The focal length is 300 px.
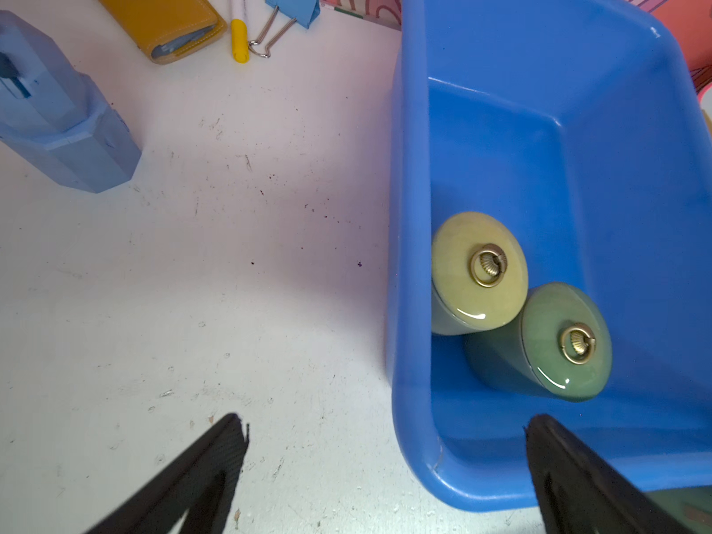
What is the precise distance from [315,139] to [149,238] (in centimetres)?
16.4

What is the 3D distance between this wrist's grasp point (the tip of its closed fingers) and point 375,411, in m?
0.166

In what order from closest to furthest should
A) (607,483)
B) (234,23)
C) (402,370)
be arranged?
(607,483), (402,370), (234,23)

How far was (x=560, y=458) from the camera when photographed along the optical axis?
0.241ft

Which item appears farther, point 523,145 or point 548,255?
point 523,145

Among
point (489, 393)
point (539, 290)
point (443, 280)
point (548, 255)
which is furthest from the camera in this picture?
point (548, 255)

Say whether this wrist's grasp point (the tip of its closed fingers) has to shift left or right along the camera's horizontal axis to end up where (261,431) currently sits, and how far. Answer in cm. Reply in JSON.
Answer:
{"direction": "left", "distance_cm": 7.8}

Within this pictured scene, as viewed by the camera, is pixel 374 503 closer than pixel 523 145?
Yes

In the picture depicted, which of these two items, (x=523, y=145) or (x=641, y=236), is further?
(x=523, y=145)

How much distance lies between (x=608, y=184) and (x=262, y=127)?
38.2 cm

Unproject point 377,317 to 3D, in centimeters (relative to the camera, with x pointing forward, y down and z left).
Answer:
(26.9, 4.3, -2.1)

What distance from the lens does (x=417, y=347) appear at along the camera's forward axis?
14.2 cm

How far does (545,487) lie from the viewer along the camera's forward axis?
81 millimetres

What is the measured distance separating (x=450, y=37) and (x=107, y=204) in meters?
0.350

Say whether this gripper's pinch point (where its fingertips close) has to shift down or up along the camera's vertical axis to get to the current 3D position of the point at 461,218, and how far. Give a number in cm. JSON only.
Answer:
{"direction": "up", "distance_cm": 8.2}

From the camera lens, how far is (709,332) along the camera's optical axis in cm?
22.4

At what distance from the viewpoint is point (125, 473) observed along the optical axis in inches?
8.29

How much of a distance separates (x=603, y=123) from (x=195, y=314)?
47.1cm

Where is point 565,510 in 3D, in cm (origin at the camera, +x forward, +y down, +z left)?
(7.5, 6.1, -5.6)

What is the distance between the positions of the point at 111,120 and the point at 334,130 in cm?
17.5

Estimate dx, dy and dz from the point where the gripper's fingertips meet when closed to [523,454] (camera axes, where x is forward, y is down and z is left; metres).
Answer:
(0.056, 0.044, -0.080)

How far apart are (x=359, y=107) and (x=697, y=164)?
328 mm

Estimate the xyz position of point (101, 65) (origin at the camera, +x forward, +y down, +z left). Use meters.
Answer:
(0.277, -0.163, 0.217)

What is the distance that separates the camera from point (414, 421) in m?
0.132

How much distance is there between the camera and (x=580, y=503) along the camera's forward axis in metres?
0.067

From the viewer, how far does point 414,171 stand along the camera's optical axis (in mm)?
169

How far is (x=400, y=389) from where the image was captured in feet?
0.451
